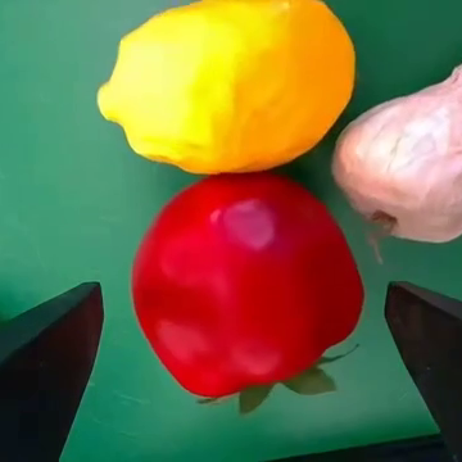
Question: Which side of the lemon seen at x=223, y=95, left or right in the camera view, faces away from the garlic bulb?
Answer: left

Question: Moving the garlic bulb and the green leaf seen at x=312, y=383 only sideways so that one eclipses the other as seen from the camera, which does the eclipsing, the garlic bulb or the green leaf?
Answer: the garlic bulb

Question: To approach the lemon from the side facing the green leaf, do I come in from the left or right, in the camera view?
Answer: right

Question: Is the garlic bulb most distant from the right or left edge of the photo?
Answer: left

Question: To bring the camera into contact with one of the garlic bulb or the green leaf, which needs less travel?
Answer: the garlic bulb

